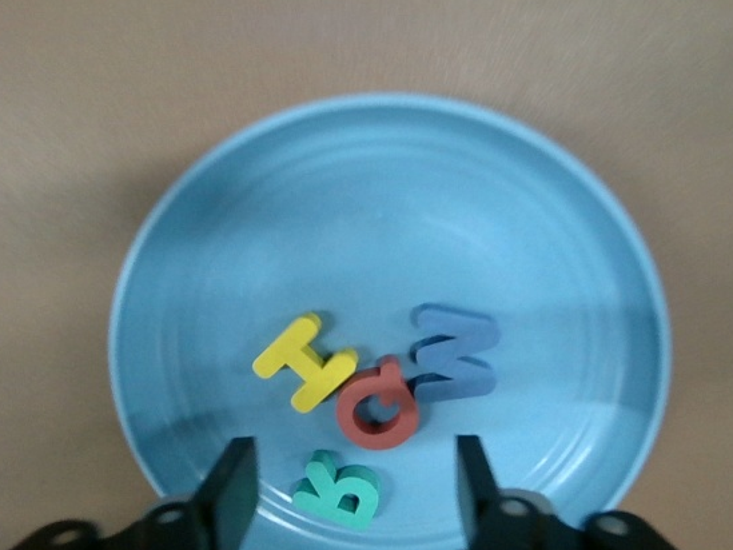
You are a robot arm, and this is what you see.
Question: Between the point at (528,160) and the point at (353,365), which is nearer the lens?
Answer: point at (528,160)

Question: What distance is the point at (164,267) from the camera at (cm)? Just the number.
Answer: 18.5

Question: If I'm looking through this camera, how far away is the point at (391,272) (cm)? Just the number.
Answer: 19.2

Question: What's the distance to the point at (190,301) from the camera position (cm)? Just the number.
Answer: 19.4

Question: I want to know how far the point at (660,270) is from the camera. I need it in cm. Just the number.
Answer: 19.0

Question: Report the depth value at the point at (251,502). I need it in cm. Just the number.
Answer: 15.1

